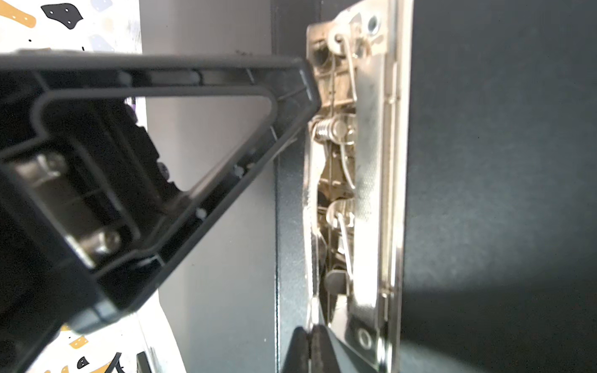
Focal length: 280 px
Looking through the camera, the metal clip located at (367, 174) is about 8.4 cm away.
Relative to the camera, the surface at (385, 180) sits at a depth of 8.0 cm.
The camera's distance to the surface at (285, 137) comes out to 8.9 cm.
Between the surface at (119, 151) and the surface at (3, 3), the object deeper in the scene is the surface at (3, 3).
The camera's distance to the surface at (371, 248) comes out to 8.6 cm.
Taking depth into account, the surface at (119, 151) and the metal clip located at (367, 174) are 7.0 cm apart.
